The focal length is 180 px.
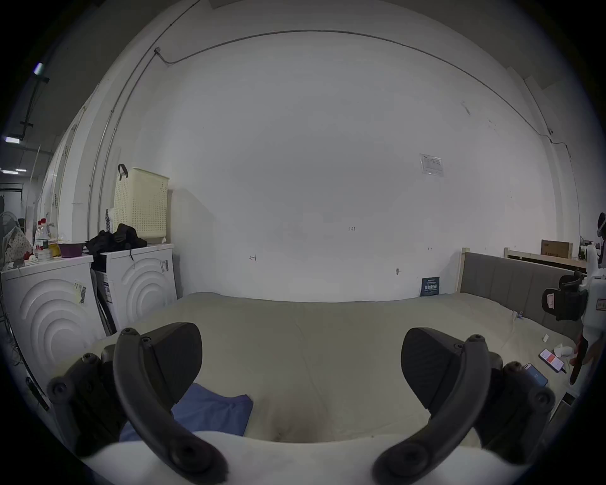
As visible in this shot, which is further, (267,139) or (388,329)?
(267,139)

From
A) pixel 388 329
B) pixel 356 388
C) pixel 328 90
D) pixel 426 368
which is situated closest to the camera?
pixel 426 368

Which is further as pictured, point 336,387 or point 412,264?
point 412,264

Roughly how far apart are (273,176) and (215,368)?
3.554 feet

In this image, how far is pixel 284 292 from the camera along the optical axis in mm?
1158

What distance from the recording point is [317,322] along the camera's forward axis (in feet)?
2.68

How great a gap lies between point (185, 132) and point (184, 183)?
0.48 metres

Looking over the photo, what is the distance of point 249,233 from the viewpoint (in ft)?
3.78

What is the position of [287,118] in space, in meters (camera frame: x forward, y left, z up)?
(1.083, 0.117, 0.898)

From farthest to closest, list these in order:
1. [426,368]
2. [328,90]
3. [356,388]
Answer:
[328,90] > [356,388] > [426,368]

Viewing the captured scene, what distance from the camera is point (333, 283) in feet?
3.75

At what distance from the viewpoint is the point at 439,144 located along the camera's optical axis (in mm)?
1046

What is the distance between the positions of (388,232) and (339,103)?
102.8cm

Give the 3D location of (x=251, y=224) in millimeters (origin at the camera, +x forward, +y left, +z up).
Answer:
(1147, 343, 123)

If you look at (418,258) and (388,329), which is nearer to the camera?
(388,329)

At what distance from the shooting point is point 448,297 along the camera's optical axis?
97.8 centimetres

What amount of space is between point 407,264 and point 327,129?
1.10 meters

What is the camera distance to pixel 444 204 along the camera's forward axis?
42.58 inches

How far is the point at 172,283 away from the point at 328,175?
1316 mm

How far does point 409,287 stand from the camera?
1.13m

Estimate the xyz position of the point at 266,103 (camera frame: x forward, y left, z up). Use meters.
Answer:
(1.077, 0.277, 1.062)

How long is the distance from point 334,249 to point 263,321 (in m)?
0.61

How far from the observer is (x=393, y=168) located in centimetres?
108.4
